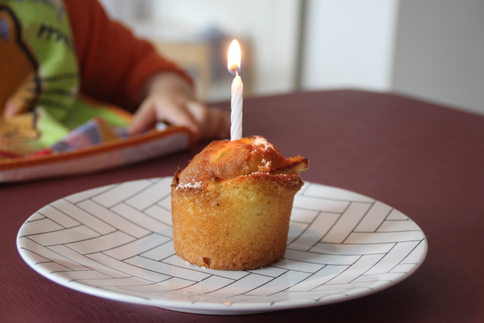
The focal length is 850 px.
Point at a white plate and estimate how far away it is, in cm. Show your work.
Position in the image: (156, 276)
Edges: (17, 244), (423, 255)
Size in the image = sqrt((423 - 17)^2 + (255 - 244)^2) = 406 px
Physical size: about 20.5 cm
Distance from the camera = focal length * physical size / size in the image = 850 * 20.5 / 406 = 42.9 cm
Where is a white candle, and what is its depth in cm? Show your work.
Position in the image: (235, 91)
Edges: (234, 40), (236, 139)
Size in the image = sqrt((236 - 234)^2 + (139 - 40)^2) = 99 px
Physical size: about 5.2 cm
Distance from the camera = focal length * physical size / size in the image = 850 * 5.2 / 99 = 44.6 cm
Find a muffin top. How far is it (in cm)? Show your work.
Position in the image: (237, 161)
Edges: (179, 171), (306, 159)
Size in the image = sqrt((306 - 179)^2 + (171 - 159)^2) = 128 px
Physical size: about 6.5 cm
Distance from the camera = focal length * physical size / size in the image = 850 * 6.5 / 128 = 43.2 cm
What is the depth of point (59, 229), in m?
0.44
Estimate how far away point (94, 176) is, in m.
0.59
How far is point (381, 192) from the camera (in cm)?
56.3
